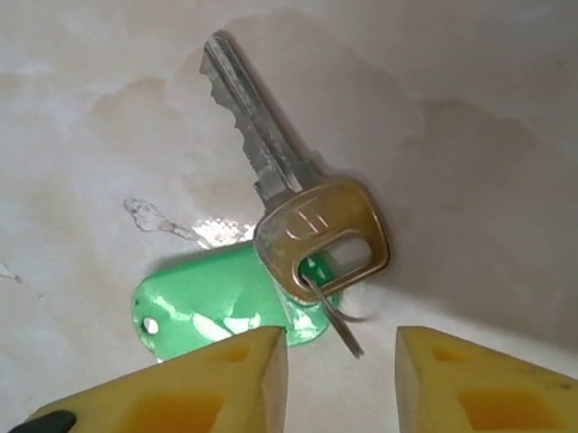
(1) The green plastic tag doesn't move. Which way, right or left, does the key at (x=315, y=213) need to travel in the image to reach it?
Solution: Left
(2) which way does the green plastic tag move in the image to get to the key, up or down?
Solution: Up
